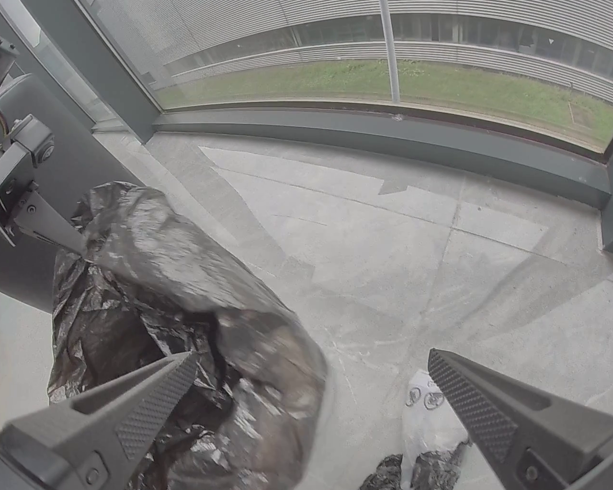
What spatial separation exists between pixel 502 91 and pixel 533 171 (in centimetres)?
14.3

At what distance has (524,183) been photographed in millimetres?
312

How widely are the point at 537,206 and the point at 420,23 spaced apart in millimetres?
344

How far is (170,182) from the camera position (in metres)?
0.667

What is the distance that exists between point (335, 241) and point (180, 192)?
46.6 cm

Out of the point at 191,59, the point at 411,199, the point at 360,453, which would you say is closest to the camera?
the point at 360,453

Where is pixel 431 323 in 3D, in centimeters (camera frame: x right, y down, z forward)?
(16.1, 10.3, 29.4)

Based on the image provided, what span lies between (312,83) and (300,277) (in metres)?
0.428

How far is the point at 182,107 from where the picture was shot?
2.675ft

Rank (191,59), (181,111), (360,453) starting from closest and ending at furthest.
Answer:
(360,453) < (191,59) < (181,111)

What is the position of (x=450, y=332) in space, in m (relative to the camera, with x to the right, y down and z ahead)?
(0.183, 0.113, 0.281)

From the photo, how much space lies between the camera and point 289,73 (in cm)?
49.8

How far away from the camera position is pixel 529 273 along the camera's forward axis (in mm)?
267

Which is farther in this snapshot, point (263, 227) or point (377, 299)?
point (263, 227)

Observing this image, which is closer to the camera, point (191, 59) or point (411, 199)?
point (411, 199)

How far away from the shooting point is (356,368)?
0.304 m

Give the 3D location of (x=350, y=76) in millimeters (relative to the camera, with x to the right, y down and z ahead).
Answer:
(90, -340, 435)

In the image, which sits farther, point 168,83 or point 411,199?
point 168,83

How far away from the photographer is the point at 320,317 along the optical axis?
1.148ft

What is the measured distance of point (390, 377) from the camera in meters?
0.285

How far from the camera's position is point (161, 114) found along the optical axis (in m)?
0.911

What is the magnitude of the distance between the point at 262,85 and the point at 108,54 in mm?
716

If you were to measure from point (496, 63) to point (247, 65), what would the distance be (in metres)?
0.550
